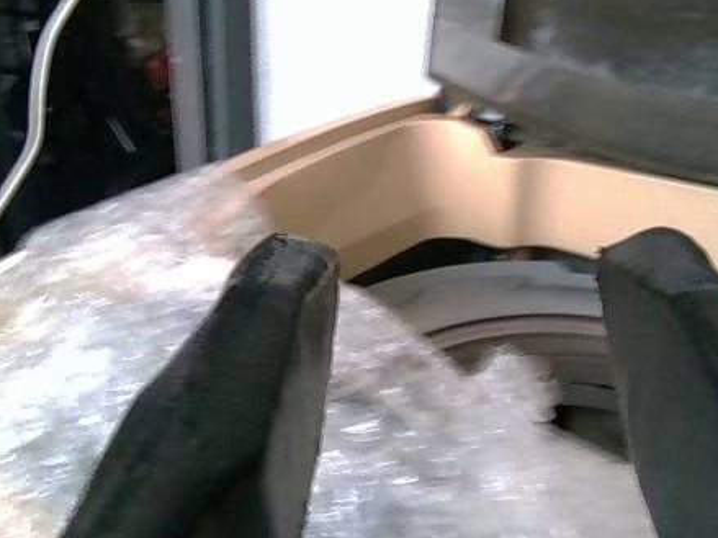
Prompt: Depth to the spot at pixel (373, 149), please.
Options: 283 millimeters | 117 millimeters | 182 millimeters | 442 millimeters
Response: 442 millimeters

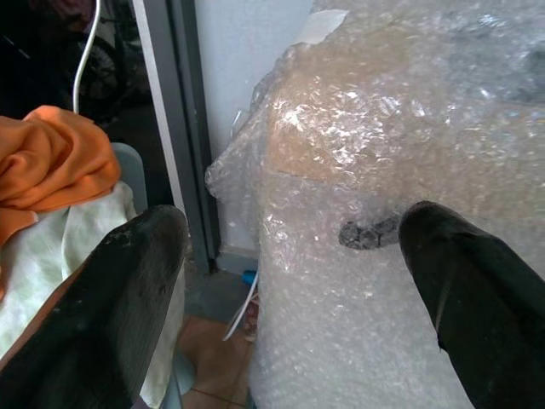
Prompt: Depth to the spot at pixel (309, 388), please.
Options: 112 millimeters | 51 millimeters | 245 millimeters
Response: 245 millimeters

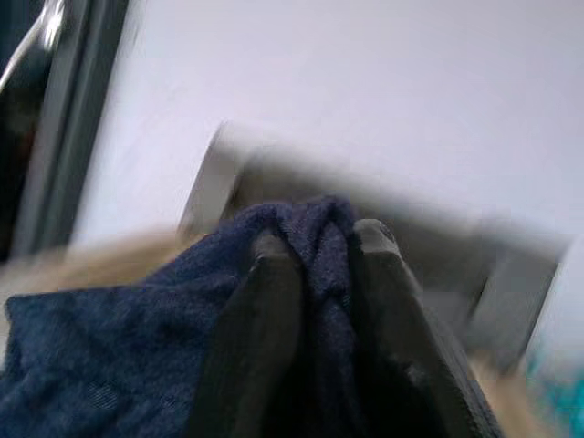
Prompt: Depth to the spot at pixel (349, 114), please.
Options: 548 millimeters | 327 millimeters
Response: 548 millimeters

